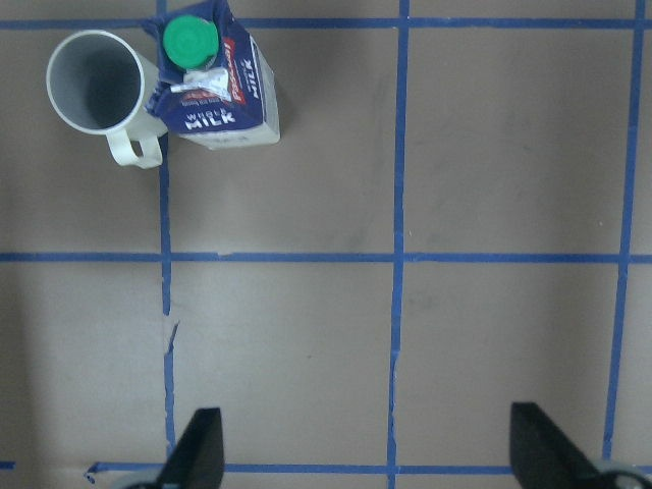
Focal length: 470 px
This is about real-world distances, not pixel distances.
I'm wondering how far the point at (x=130, y=110) is from the point at (x=300, y=460). Answer: 41.5 cm
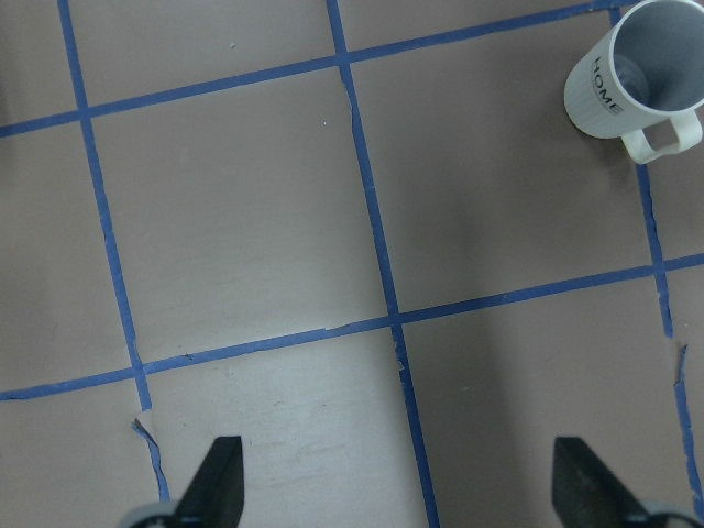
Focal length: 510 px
I'm wondering how far the point at (x=629, y=210) is from the point at (x=578, y=491). Answer: 38.8 cm
